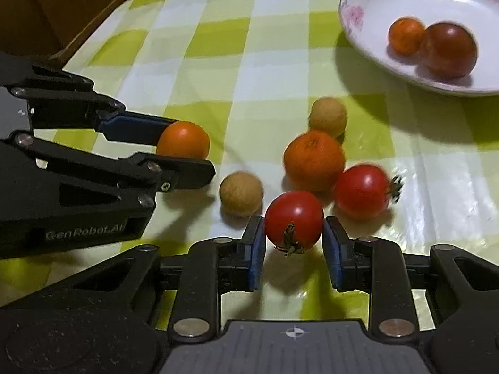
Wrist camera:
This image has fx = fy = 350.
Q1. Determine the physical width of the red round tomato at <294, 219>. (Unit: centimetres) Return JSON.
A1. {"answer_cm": 2.4}

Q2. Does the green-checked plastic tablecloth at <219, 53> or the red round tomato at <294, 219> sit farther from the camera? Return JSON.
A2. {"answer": "green-checked plastic tablecloth"}

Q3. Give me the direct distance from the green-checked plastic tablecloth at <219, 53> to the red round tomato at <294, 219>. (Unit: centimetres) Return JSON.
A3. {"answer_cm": 20.1}

